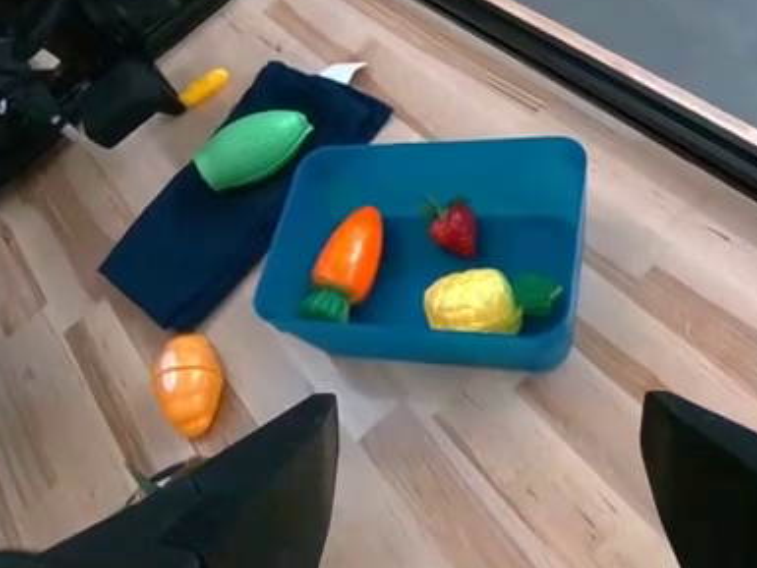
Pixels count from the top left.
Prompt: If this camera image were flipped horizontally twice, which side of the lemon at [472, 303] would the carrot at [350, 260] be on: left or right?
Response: Left.

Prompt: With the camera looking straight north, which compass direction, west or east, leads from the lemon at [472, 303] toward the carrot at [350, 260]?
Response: West.

